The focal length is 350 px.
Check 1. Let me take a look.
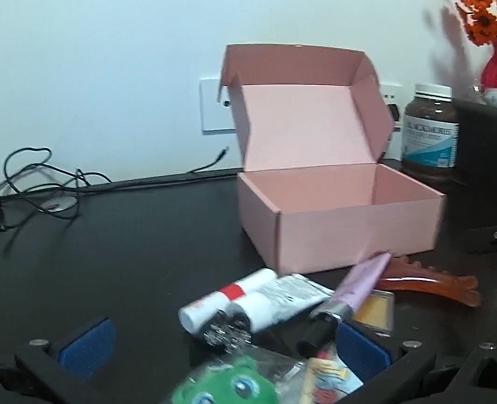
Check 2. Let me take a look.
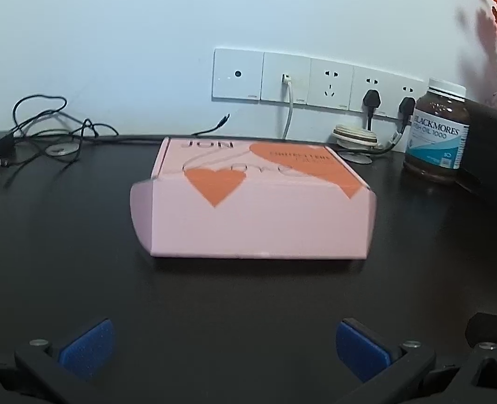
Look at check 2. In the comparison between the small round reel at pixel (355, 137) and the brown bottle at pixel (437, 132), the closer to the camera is the brown bottle.
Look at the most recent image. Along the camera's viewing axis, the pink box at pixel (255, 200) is 10.4 in out.
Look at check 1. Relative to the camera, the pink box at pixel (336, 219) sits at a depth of 10.8 in.
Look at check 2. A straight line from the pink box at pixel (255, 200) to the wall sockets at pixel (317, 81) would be 17.0 in long.
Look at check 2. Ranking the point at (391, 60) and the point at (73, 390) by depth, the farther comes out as the point at (391, 60).
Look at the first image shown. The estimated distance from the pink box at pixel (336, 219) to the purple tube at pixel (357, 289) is 2.6 in.
